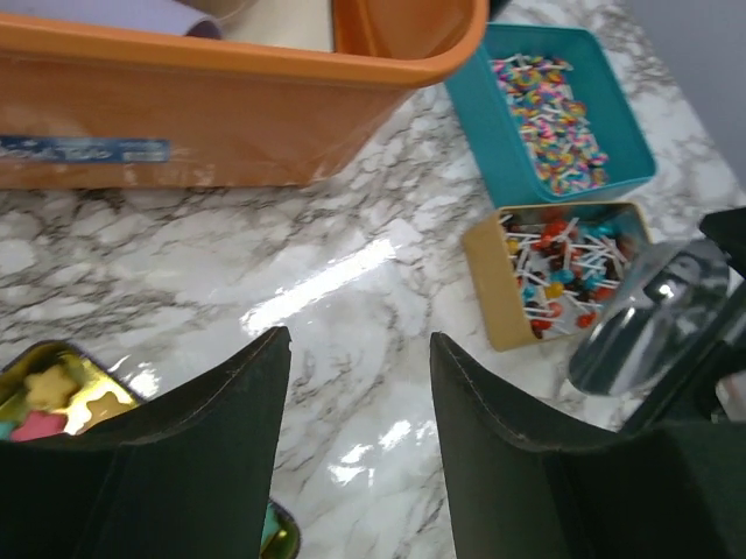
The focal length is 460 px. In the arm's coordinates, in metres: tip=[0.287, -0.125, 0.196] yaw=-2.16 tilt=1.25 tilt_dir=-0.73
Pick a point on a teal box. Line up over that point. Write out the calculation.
Teal box: at (487, 122)
Where the gripper would land: (261, 398)
Offset right in the picture ~ 0.178 m
Offset up in the picture ~ 0.251 m
Picture right, in the arm's axes = (cos(yaw), sin(yaw)) = (cos(-2.16), sin(-2.16)) = (-0.556, -0.831)
Picture up, in the arm's axes = (-sin(yaw), cos(yaw)) = (0.831, -0.556)
Move = offset right * picture right + offset up * picture up = 0.178 * (-0.556, -0.831) + 0.251 * (0.831, -0.556) = (0.110, -0.287) m
New position = tip + move = (0.287, -0.125) + (0.110, -0.287) = (0.397, -0.412) m
Distance to move = sqrt(0.110**2 + (-0.287)**2) = 0.307 m
Lined up before the move (within 0.02 m)? 0.307 >= 0.02, so no
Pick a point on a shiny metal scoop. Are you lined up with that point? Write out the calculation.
Shiny metal scoop: at (671, 291)
Where the gripper would land: (261, 398)
Offset right in the picture ~ 0.200 m
Offset up in the picture ~ 0.052 m
Picture right, in the arm's axes = (cos(yaw), sin(yaw)) = (cos(-2.16), sin(-2.16)) = (-0.556, -0.831)
Picture up, in the arm's axes = (-sin(yaw), cos(yaw)) = (0.831, -0.556)
Move = offset right * picture right + offset up * picture up = 0.200 * (-0.556, -0.831) + 0.052 * (0.831, -0.556) = (-0.068, -0.195) m
New position = tip + move = (0.287, -0.125) + (-0.068, -0.195) = (0.219, -0.320) m
Distance to move = sqrt((-0.068)**2 + (-0.195)**2) = 0.207 m
Lined up (within 0.02 m)? 0.207 >= 0.02, so no
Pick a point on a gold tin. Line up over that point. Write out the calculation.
Gold tin: at (498, 294)
Where the gripper would land: (261, 398)
Offset right in the picture ~ 0.180 m
Offset up in the picture ~ 0.088 m
Picture right, in the arm's axes = (cos(yaw), sin(yaw)) = (cos(-2.16), sin(-2.16)) = (-0.556, -0.831)
Picture up, in the arm's axes = (-sin(yaw), cos(yaw)) = (0.831, -0.556)
Move = offset right * picture right + offset up * picture up = 0.180 * (-0.556, -0.831) + 0.088 * (0.831, -0.556) = (-0.027, -0.199) m
New position = tip + move = (0.287, -0.125) + (-0.027, -0.199) = (0.260, -0.324) m
Distance to move = sqrt((-0.027)**2 + (-0.199)**2) = 0.201 m
Lined up before the move (within 0.02 m)? 0.201 >= 0.02, so no
